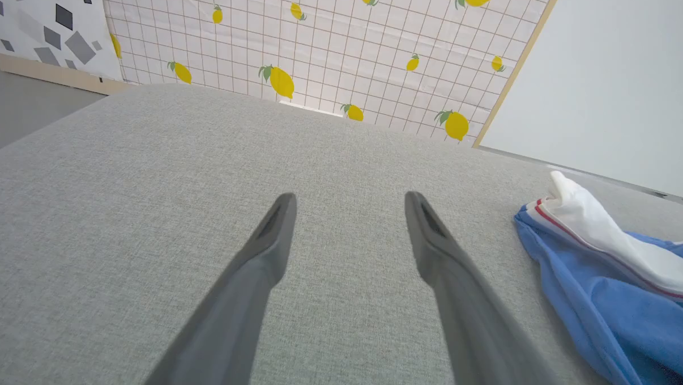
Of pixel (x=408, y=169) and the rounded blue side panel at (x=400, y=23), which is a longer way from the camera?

Not found.

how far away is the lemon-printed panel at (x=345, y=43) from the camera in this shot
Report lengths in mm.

About 778 mm.

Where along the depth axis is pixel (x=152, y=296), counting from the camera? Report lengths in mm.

About 165 mm.

